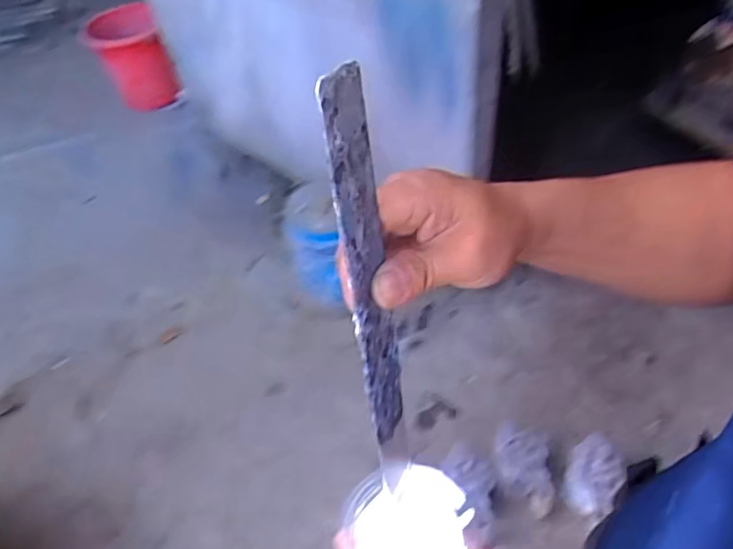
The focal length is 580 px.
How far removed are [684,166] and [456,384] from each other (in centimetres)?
130.7

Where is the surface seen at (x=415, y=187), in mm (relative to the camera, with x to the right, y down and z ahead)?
(24, -43, 290)

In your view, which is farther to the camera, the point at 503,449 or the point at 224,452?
the point at 224,452

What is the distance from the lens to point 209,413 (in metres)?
1.65

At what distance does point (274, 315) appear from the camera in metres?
1.91

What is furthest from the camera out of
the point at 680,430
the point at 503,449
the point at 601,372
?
the point at 601,372

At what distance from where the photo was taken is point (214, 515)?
4.751ft

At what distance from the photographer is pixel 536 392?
166.3 cm

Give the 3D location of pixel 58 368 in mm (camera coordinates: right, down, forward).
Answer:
(-927, 284, 1756)

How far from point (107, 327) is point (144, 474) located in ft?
2.52

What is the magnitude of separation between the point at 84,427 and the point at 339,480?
28.94 inches

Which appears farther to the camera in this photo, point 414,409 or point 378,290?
point 414,409

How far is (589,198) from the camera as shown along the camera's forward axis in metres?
0.37

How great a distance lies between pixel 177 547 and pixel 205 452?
0.797 feet

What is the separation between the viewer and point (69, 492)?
1.51 metres

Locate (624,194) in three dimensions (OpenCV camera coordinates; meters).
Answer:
(0.166, -0.052, 0.377)

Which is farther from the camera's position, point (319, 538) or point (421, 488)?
point (319, 538)

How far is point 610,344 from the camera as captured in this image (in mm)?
1686

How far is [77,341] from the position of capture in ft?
6.87

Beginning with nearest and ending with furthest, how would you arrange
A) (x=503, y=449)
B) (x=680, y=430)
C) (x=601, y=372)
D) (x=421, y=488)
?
(x=421, y=488) → (x=503, y=449) → (x=680, y=430) → (x=601, y=372)

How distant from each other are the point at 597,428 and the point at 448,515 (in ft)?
4.56

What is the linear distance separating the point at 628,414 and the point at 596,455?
0.40 m

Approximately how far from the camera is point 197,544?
1409mm
